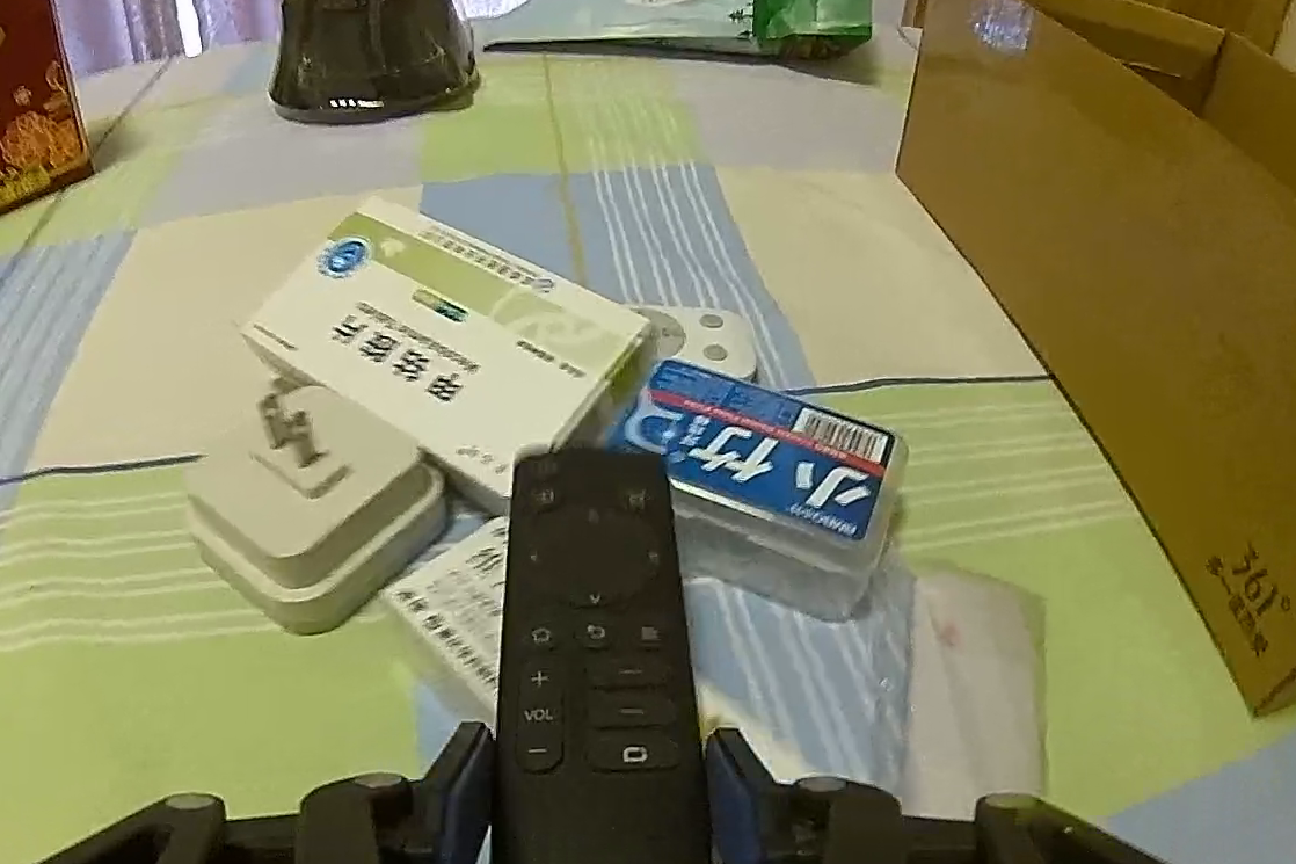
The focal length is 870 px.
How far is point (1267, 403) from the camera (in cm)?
19.5
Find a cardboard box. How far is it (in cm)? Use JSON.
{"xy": [1193, 341], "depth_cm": 22.5}
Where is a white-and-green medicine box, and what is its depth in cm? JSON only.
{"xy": [451, 345], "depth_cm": 25.3}
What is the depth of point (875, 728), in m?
0.213
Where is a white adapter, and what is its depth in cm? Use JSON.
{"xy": [315, 515], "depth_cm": 22.0}
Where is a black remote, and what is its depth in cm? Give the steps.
Pixel: (595, 677)
Opposite edges: (497, 716), (698, 716)
Apparent size = 698 - 497 = 201 px
Actual size ~ 3.7 cm
Distance from the camera = focal length * actual size / apparent size = 870 * 3.7 / 201 = 16.0 cm
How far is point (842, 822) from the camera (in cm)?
9.3
